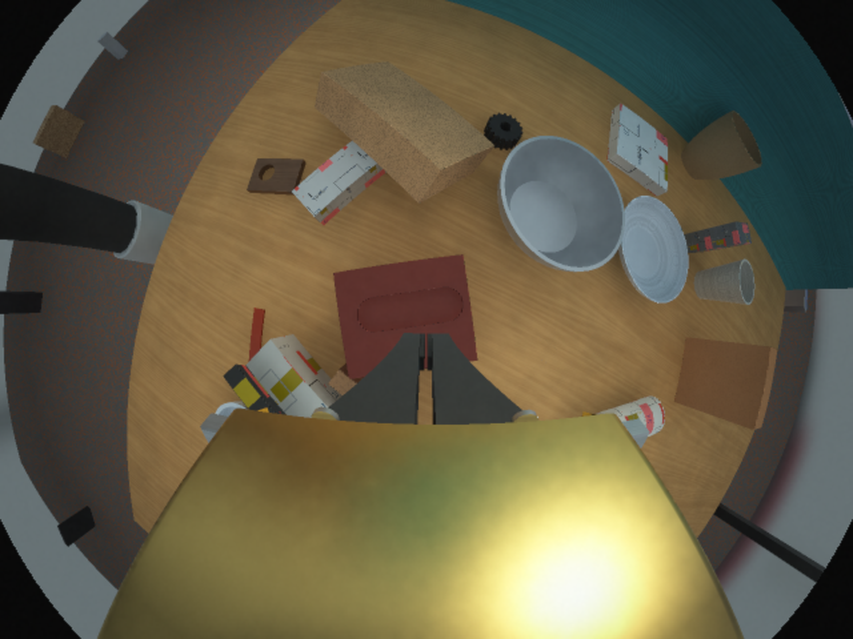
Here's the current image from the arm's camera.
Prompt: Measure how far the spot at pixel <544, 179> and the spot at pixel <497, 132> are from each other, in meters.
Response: 0.08

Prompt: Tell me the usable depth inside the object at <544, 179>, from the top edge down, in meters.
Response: 0.06

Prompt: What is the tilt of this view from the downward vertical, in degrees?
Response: 4

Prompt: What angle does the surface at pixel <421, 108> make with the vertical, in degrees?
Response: 63

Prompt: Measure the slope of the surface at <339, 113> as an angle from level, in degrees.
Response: 63

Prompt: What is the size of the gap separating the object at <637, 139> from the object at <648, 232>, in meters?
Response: 0.04

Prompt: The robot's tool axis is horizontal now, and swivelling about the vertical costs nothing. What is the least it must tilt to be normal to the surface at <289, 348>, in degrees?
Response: 0

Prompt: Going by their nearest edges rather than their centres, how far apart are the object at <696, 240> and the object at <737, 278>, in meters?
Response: 0.02

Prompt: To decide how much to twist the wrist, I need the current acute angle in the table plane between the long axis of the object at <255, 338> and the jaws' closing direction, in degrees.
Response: 81

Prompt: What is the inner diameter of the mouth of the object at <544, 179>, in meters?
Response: 0.14

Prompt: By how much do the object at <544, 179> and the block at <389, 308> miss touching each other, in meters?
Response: 0.05

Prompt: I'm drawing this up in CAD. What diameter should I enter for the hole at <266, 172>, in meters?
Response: 0.02

